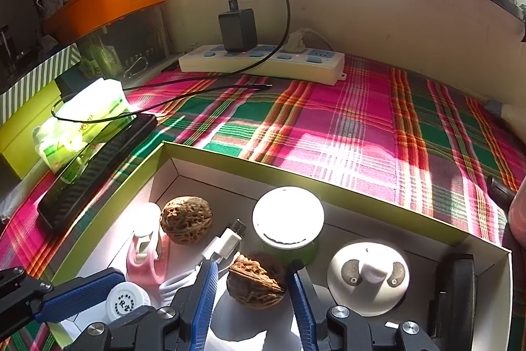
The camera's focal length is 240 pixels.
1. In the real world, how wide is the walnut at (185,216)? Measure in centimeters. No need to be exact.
3 centimeters
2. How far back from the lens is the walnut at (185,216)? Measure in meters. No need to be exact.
0.13 meters
